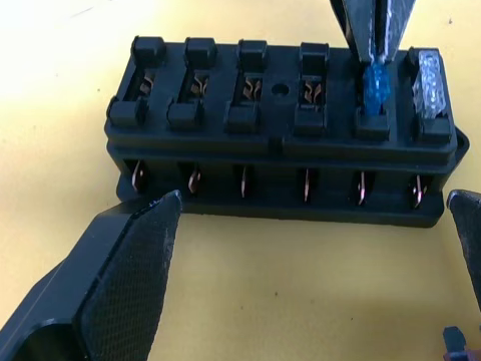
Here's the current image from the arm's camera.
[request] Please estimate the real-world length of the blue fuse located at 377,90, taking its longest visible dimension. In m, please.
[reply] 0.013
